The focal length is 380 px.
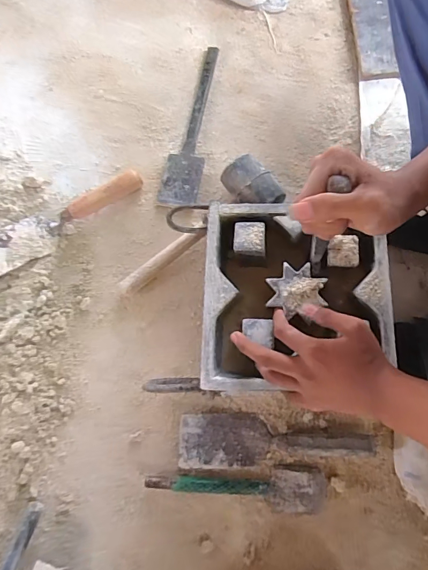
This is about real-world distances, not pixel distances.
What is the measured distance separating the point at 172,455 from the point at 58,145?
0.556 meters

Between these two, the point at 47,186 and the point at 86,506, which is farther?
the point at 47,186

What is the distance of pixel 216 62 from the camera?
0.674m

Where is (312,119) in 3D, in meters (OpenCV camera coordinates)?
(0.177, -0.300, 0.630)

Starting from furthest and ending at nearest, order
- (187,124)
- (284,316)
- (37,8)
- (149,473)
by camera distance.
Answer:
(37,8) → (187,124) → (149,473) → (284,316)

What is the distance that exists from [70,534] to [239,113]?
0.687 meters

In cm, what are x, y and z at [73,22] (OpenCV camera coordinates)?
(-27.8, -53.3, 74.2)

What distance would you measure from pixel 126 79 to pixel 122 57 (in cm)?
5.2

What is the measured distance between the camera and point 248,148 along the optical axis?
0.639m

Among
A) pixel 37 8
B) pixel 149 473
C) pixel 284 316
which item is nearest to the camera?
pixel 284 316

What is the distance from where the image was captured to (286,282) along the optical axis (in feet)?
1.555

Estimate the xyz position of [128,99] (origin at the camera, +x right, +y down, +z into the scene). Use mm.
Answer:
(-155, -352, 696)

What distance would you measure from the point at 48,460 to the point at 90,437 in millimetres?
63

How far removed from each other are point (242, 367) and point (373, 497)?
25.7 cm

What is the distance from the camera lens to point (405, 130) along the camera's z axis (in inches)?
23.36

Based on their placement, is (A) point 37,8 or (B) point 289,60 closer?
(B) point 289,60

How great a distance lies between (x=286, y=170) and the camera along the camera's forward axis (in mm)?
622

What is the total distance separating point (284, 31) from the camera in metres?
0.671

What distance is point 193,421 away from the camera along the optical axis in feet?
1.966

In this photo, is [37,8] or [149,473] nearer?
[149,473]

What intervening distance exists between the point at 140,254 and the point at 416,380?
0.453m

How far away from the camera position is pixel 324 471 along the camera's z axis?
0.573 meters

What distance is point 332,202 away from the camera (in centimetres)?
27.6
